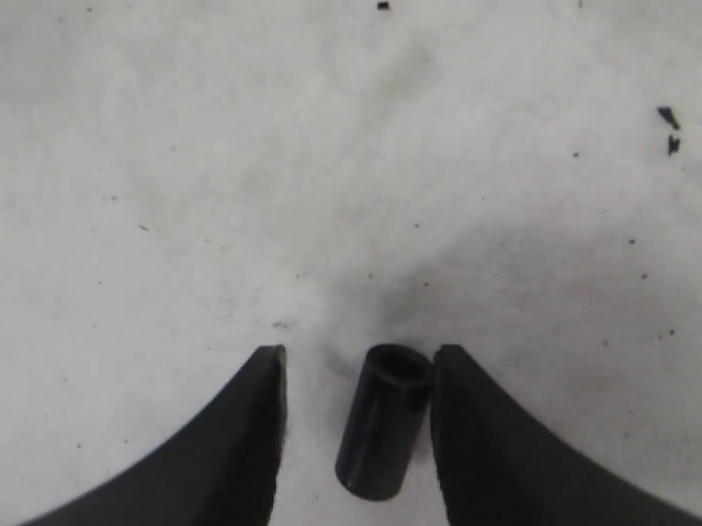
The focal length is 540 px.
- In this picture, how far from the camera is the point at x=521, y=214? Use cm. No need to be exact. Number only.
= 12
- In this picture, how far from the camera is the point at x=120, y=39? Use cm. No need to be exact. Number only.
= 13
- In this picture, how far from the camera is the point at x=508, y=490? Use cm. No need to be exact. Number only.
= 7
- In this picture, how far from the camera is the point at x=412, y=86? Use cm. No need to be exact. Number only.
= 12
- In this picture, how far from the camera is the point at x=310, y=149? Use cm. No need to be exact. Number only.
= 13
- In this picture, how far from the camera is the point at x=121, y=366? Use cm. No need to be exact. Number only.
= 16
